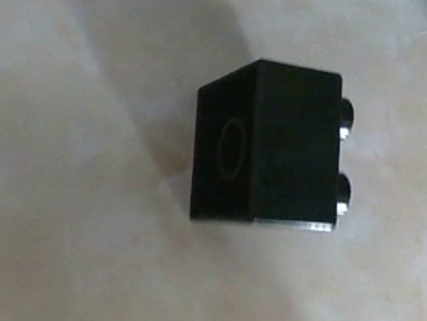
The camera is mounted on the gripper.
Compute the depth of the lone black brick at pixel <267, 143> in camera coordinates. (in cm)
Approx. 11.1 cm
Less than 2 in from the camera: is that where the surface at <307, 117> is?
No
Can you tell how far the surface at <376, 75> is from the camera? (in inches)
Approx. 6.3 in
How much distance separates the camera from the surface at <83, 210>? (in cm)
Approx. 12.7 cm
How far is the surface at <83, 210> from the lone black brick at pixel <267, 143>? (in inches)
Approx. 1.7 in
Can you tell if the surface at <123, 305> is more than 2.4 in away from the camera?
Yes
